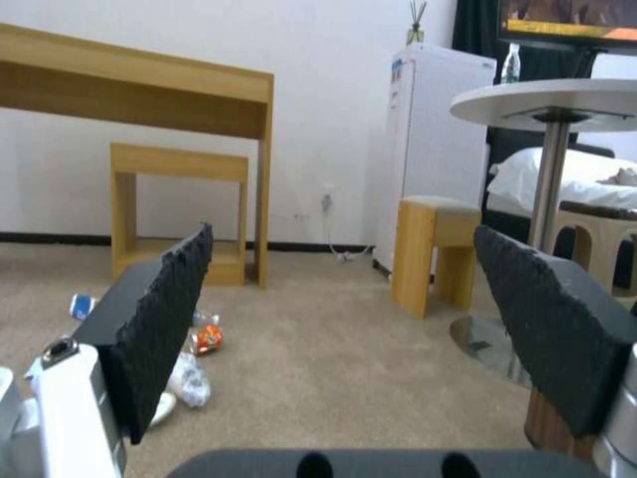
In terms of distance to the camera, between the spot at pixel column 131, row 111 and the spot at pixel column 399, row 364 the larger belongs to the spot at pixel column 131, row 111.
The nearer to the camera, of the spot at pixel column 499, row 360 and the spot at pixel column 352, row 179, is the spot at pixel column 499, row 360.
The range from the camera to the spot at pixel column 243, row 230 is 1.59 m.
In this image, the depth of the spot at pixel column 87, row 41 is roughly 1.29 m.
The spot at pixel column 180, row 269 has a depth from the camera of 0.08 m.
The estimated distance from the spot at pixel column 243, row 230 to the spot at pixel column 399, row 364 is 0.88 m.
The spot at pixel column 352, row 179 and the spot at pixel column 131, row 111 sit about 1.42 m from each other.
